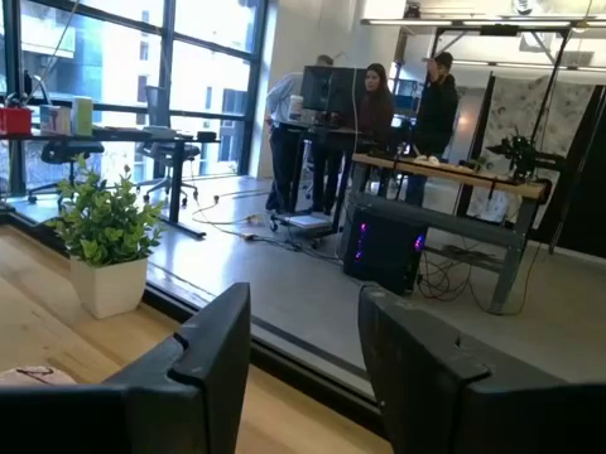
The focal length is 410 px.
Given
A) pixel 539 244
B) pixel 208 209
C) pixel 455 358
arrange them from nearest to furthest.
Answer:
pixel 455 358 → pixel 208 209 → pixel 539 244

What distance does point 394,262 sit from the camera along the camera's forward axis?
2.827 m

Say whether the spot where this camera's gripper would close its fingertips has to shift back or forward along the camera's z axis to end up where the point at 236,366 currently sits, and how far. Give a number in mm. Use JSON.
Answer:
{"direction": "back", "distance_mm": 28}

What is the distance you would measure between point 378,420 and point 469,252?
3238 millimetres

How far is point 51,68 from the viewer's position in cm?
303.3

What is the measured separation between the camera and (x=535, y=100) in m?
2.315

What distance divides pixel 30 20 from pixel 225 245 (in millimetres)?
2231

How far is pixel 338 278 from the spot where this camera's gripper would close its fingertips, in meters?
2.813

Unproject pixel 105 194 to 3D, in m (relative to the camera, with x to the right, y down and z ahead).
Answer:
(-0.209, -0.034, 0.415)

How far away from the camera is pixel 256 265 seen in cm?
283.6

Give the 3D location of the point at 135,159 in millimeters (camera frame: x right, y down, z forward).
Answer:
(-1476, -596, 3488)

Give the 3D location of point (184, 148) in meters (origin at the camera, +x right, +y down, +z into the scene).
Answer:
(-0.981, -0.653, 3.316)

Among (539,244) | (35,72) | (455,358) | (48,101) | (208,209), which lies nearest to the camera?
(455,358)

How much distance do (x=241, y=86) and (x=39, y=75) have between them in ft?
7.177

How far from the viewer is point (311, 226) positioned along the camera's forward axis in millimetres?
3485

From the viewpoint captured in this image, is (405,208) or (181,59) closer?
(405,208)

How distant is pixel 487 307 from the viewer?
9.069ft

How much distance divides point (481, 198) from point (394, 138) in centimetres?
73.1

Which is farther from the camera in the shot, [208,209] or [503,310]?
[208,209]

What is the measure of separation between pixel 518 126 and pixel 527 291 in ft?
4.563

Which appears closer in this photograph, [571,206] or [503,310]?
[503,310]

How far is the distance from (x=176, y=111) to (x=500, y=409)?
173.15 inches

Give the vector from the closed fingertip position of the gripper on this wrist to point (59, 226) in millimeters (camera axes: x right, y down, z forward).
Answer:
(-268, -20, 317)

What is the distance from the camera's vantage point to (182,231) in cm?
323.5

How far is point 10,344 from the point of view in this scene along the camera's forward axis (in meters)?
0.370

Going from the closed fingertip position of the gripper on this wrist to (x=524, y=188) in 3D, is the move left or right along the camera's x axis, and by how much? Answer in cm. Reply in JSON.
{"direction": "right", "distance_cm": 105.1}

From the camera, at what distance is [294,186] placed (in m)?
3.705
